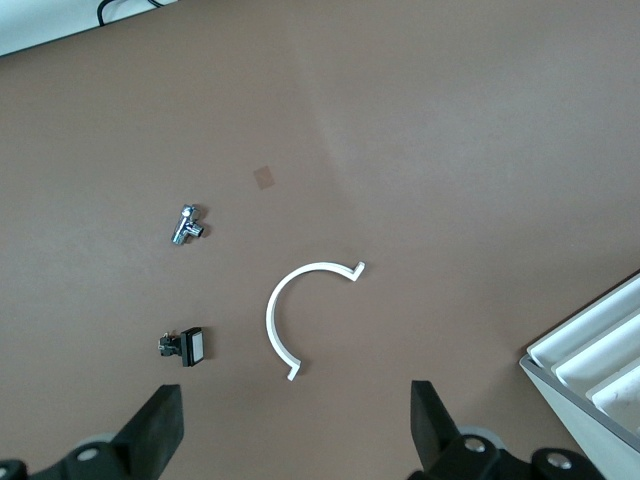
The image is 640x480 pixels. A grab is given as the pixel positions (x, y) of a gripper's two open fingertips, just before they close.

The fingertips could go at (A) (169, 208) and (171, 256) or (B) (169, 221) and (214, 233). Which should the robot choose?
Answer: B

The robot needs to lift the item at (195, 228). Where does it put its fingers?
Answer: [[174, 220], [209, 234]]

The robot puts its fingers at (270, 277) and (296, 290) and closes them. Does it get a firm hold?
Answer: Yes

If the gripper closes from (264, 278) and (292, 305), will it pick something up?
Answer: Yes

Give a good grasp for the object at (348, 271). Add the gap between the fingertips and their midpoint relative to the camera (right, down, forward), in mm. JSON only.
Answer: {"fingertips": [[269, 285], [287, 296]], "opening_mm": 30, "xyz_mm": [-66, 69, 568]}

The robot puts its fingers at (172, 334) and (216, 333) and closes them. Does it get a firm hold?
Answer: Yes

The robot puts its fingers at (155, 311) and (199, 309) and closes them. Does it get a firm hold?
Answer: No

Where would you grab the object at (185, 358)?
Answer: [[185, 373], [202, 316]]

